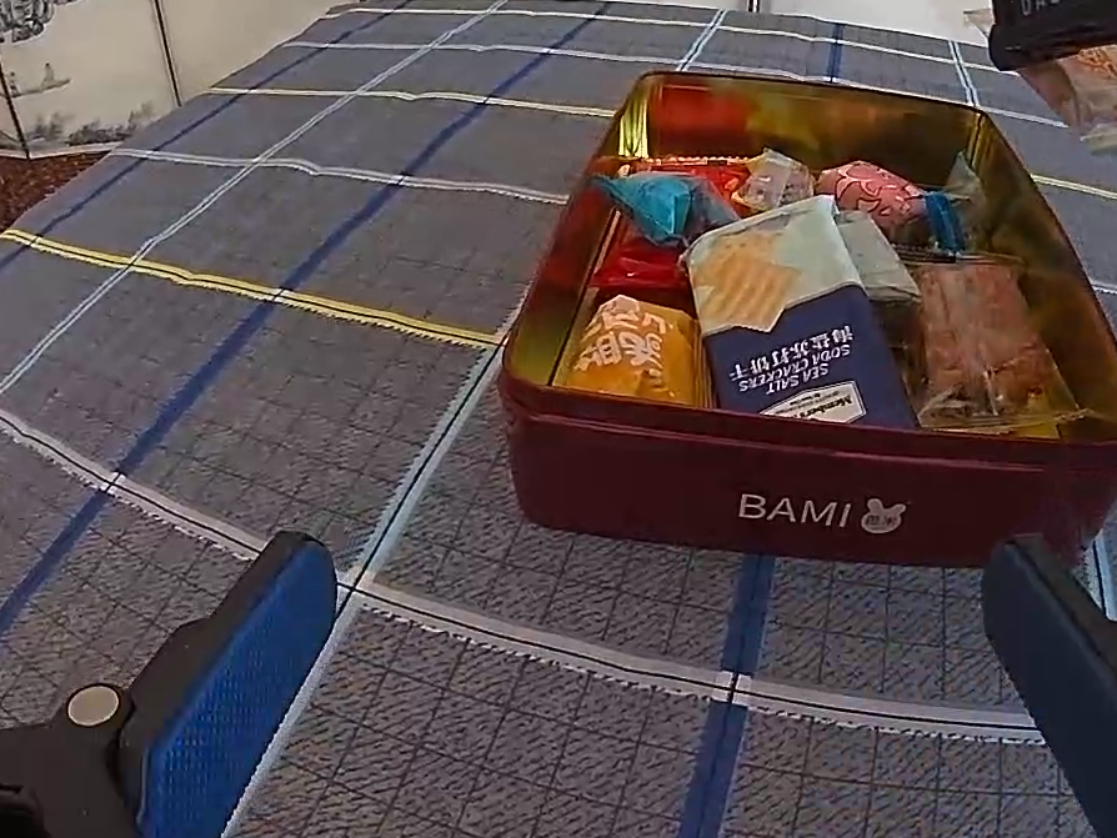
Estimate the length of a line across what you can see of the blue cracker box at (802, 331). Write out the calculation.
Real size ~ 5.4 cm
Edges: (709, 364), (874, 307)
Apparent size = sqrt((874 - 709)**2 + (364 - 307)**2) = 175 px
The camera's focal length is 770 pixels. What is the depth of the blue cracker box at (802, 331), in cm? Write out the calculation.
Distance from the camera = focal length * real size / apparent size = 770 * 5.4 / 175 = 23.8 cm
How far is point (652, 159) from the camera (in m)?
0.383
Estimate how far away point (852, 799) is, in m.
0.148
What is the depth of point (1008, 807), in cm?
14.2
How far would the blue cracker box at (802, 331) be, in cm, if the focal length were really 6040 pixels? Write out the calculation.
Distance from the camera = focal length * real size / apparent size = 6040 * 5.4 / 175 = 186.4 cm
